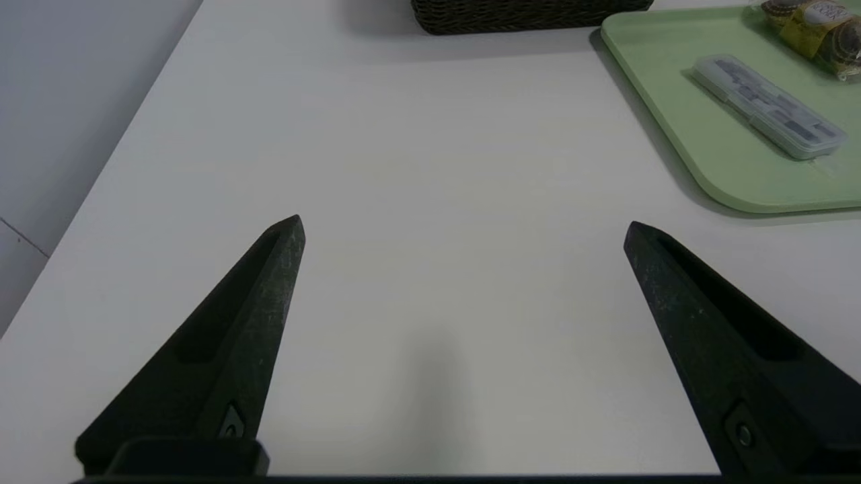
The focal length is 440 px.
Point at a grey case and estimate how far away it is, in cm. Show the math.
Pixel: (766, 105)
Opposite edges: (696, 61), (831, 152)
Size in the image = √((831 - 696)² + (152 - 61)²) = 163 px
Actual size ≈ 12.2 cm
Depth = focal length · actual size / size in the image = 440 · 12.2 / 163 = 32.9 cm
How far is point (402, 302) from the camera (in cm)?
24.1
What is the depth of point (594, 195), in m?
0.287
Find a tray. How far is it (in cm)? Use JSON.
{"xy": [712, 155], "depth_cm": 30.6}
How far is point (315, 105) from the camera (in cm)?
36.2
